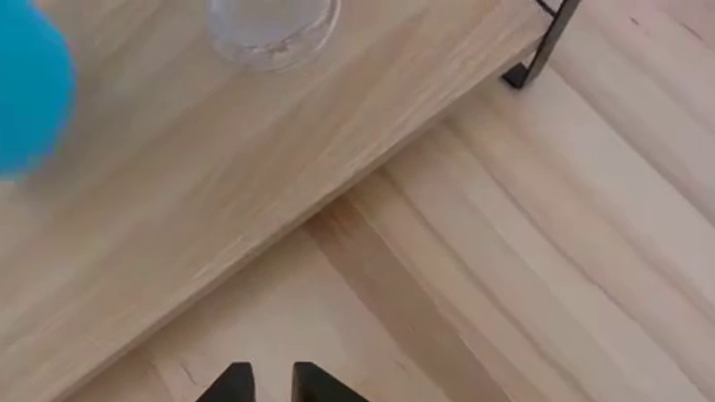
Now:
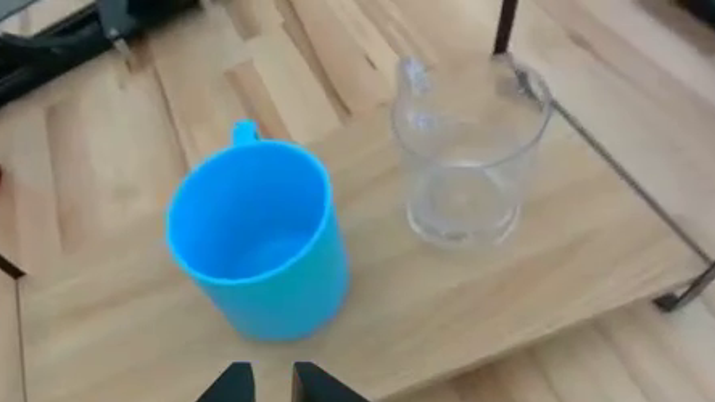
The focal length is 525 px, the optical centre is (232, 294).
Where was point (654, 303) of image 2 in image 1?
[503, 79]
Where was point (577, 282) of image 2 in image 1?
[417, 74]
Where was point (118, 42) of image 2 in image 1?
out of view
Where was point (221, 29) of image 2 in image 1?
out of view
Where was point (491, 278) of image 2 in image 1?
[323, 94]
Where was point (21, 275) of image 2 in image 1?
out of view
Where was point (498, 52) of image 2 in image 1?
out of view
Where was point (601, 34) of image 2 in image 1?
out of view
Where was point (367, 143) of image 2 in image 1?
out of view
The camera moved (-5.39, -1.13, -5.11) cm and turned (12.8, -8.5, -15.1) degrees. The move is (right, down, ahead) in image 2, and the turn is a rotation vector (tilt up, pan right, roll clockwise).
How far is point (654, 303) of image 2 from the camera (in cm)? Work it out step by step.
Same point in image 1: (503, 79)
Lens distortion: small
Without the rotation = (503, 79) rotated by (-12.8, 8.5, 15.1) degrees = (628, 281)
Disparity in x = 628 - 654 = -26 px
Pixels from centre = 628 - 232 = 396 px
Depth = (focal length × move right - pixels from centre × move ahead) / disparity = (525 × (-5.39) - 396 × (-5.11)) / (-26) = (-2829.75 - (-2023.56)) / (-26) = -806.19 / (-26) = 31.0 cm
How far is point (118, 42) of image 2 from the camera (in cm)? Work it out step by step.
Same point in image 1: out of view, so can't triangulate
Depth ≈ 58.7 cm
